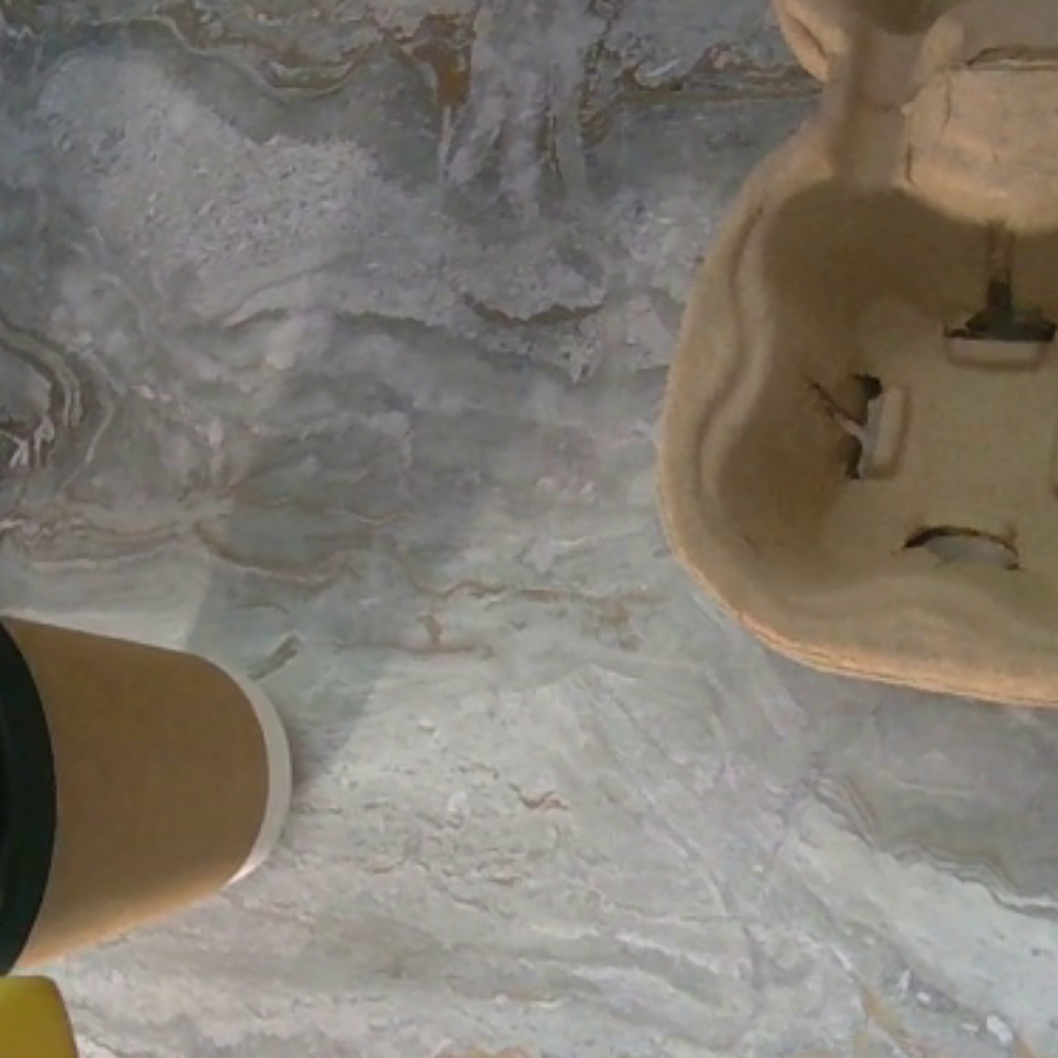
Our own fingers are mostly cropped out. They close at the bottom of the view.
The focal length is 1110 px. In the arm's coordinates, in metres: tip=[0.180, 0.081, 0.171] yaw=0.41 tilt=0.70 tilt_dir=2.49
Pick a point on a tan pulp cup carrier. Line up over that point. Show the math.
Tan pulp cup carrier: pixel (994, 375)
Where the gripper would land: (902, 868)
Offset right in the picture: about 0.027 m
Offset up in the picture: about 0.100 m
Picture right, in the arm's axes = (cos(yaw), sin(yaw)) = (cos(0.41), sin(0.41)) = (0.917, 0.399)
Picture up, in the arm's axes = (-sin(yaw), cos(yaw)) = (-0.399, 0.917)
Move = offset right * picture right + offset up * picture up = 0.027 * (0.917, 0.399) + 0.100 * (-0.399, 0.917) = (-0.015, 0.102) m
New position = tip + move = (0.180, 0.081) + (-0.015, 0.102) = (0.165, 0.183) m
Distance to move = sqrt((-0.015)^2 + 0.102^2) = 0.103 m
Lined up to begin with (within 0.02 m)? 0.103 >= 0.02, so no
